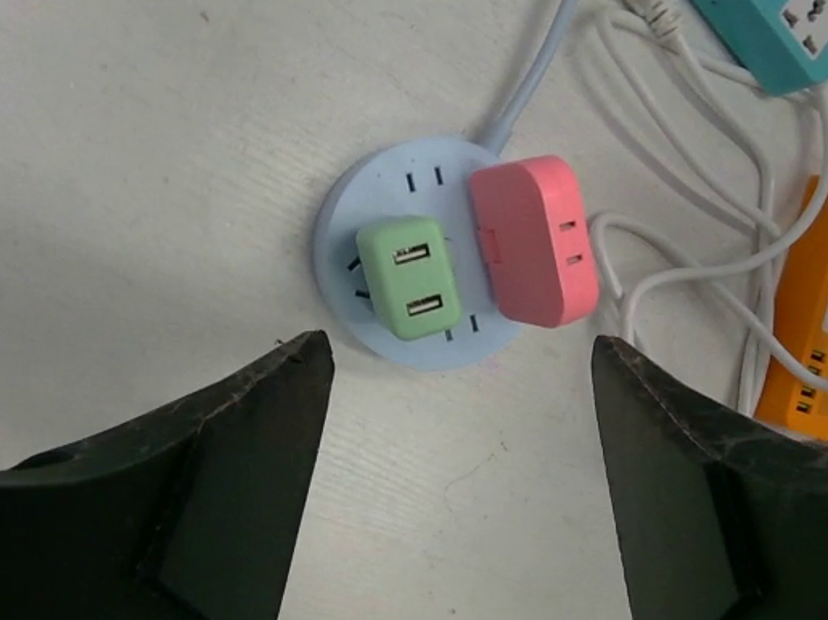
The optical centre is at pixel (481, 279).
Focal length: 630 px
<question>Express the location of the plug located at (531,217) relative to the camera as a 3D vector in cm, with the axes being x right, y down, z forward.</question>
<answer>[1.8, -2.2, 23.2]</answer>
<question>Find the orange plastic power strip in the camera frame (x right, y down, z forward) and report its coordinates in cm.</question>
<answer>[19.9, 1.1, 36.5]</answer>
